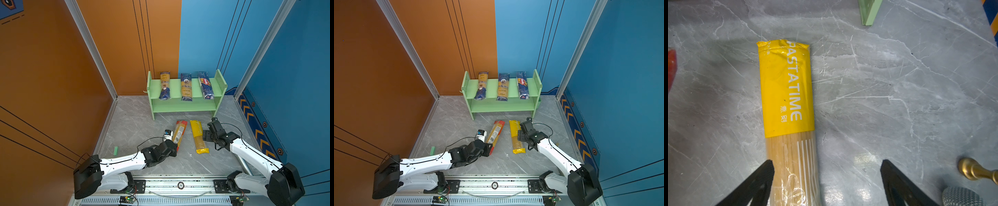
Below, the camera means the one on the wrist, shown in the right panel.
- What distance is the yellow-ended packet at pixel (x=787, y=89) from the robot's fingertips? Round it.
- approximately 11 centimeters
